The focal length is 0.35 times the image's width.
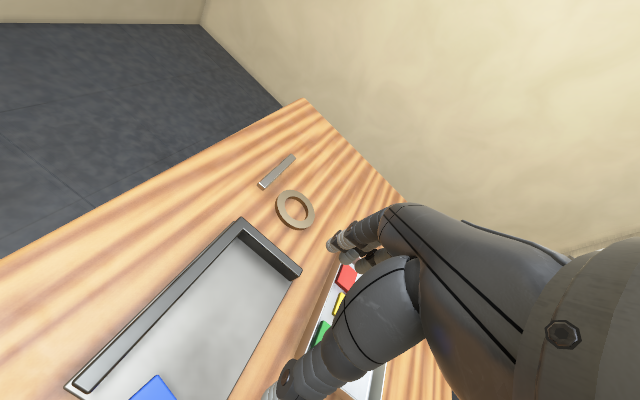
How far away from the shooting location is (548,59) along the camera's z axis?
1398 mm

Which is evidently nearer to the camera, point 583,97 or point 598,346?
point 598,346

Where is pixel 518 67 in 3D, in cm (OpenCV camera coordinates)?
(121.4, -81.0, 146.4)

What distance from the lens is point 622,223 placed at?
1718 millimetres

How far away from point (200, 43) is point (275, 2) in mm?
680

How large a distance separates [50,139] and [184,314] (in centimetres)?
125.0

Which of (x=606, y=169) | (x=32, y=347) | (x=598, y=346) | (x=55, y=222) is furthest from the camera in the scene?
(x=606, y=169)

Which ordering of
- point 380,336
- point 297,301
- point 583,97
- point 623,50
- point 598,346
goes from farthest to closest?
1. point 583,97
2. point 623,50
3. point 297,301
4. point 380,336
5. point 598,346

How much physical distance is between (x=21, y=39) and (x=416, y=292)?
1.93 m

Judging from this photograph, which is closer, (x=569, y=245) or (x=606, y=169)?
(x=606, y=169)

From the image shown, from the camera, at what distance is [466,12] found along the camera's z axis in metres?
1.41

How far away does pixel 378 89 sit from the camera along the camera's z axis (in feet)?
5.95

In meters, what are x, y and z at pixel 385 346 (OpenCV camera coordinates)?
(0.020, 0.044, 0.072)

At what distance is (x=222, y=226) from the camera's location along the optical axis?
0.38m

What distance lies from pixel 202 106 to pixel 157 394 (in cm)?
169.8

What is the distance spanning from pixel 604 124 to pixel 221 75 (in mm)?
2594

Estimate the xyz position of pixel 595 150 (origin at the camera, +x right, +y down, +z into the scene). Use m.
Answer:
(1.782, -0.320, 1.549)

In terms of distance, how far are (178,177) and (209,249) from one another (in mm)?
140

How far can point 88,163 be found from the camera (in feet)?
3.39

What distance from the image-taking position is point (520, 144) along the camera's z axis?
1.68 m

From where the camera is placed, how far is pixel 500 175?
183.5 centimetres

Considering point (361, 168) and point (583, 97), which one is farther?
point (583, 97)

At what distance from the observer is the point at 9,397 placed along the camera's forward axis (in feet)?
0.64
